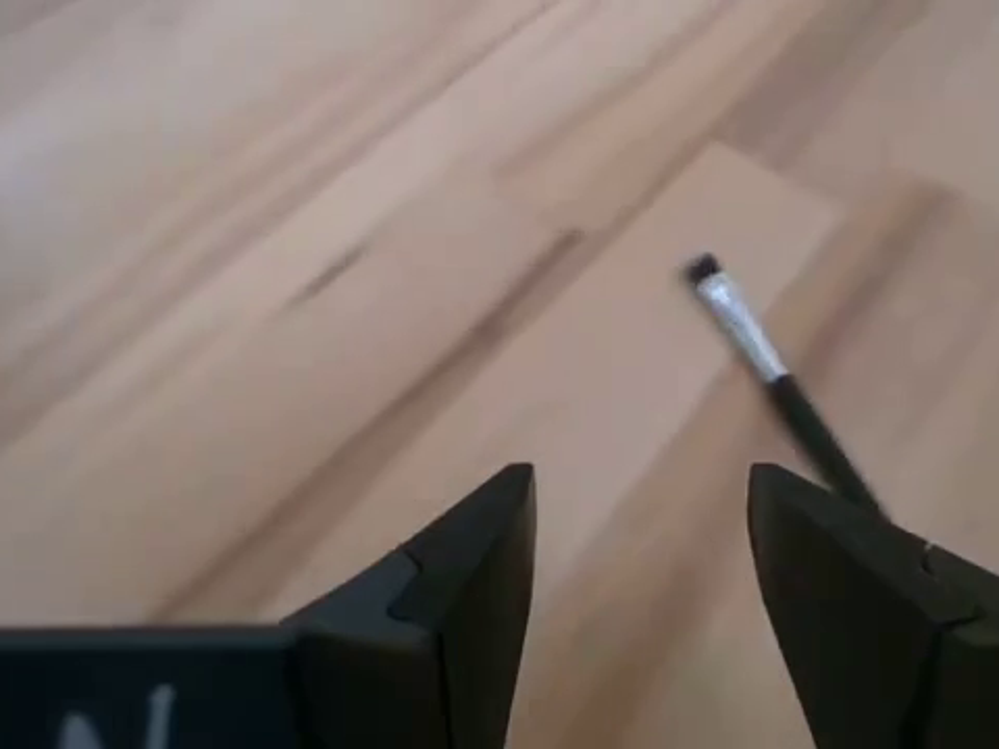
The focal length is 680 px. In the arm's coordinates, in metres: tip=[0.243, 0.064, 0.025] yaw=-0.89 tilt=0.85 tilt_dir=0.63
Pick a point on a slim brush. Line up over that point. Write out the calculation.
Slim brush: at (771, 375)
Where the gripper would land: (623, 554)
Offset right in the image ≈ 0.036 m
Offset up in the image ≈ 0.041 m
Image right, in the arm's axes = (cos(yaw), sin(yaw)) = (cos(-0.89), sin(-0.89)) = (0.629, -0.777)
Image up, in the arm's axes = (-sin(yaw), cos(yaw)) = (0.777, 0.629)
Move = offset right × image right + offset up × image up = 0.036 × (0.629, -0.777) + 0.041 × (0.777, 0.629) = (0.055, -0.002) m
Target = tip + move = (0.243, 0.064) + (0.055, -0.002) = (0.298, 0.062) m
Length of the move = √(0.055² + (-0.002)²) = 0.055 m
Lined up before the move (within 0.02 m)? 0.055 ≥ 0.02, so no
